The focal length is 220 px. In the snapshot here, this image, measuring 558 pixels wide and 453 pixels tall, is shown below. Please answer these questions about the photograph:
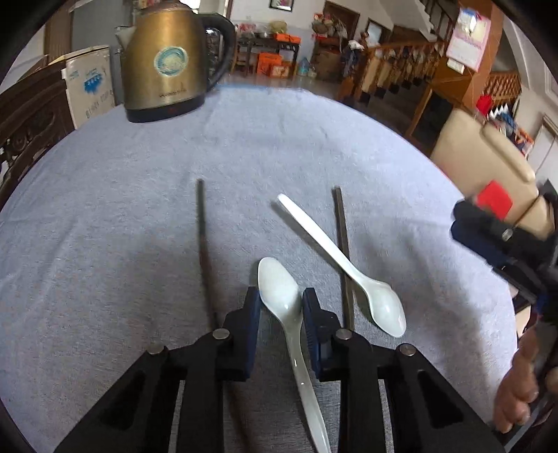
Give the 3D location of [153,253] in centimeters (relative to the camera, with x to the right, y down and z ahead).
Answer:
(-9.2, 1.0, 13.9)

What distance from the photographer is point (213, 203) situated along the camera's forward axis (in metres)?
0.177

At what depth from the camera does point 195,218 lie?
164 mm

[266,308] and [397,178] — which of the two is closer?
[266,308]

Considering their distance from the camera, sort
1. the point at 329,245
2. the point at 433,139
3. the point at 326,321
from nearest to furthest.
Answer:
the point at 326,321
the point at 329,245
the point at 433,139

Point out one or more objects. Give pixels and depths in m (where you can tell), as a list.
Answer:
- grey tablecloth [104, 244]: 0.134 m
- brass electric kettle [167, 59]

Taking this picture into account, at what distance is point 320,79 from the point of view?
338.7 centimetres

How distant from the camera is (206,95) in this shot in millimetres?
349

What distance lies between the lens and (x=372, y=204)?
21.2 cm

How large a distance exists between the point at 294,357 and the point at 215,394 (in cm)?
7.2

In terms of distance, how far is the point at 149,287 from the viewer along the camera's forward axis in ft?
0.408

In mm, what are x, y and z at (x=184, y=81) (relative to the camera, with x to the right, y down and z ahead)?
(-146, -245, 241)

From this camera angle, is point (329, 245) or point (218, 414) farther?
point (329, 245)

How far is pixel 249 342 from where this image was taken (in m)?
0.076

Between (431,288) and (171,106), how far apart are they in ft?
1.366

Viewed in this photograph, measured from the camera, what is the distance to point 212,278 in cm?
13.7

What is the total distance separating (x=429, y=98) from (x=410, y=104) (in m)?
0.794

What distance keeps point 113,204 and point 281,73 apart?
13.063 feet
